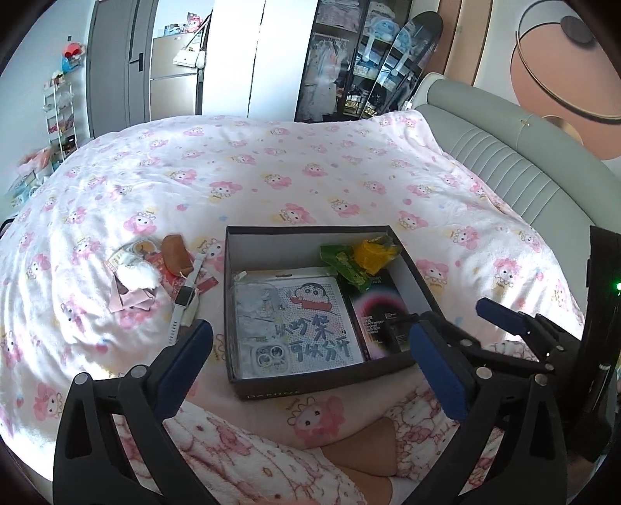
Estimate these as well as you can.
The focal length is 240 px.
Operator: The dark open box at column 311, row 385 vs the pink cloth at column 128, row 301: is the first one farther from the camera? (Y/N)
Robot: N
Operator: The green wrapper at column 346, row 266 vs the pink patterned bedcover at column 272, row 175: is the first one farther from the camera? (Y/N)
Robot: N
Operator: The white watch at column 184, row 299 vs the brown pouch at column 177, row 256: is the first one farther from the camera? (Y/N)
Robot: N
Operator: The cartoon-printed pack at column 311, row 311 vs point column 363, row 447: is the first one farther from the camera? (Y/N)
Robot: Y
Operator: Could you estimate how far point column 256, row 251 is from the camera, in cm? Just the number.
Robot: 38.1
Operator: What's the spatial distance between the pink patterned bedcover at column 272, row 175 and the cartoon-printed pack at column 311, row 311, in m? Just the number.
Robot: 0.493
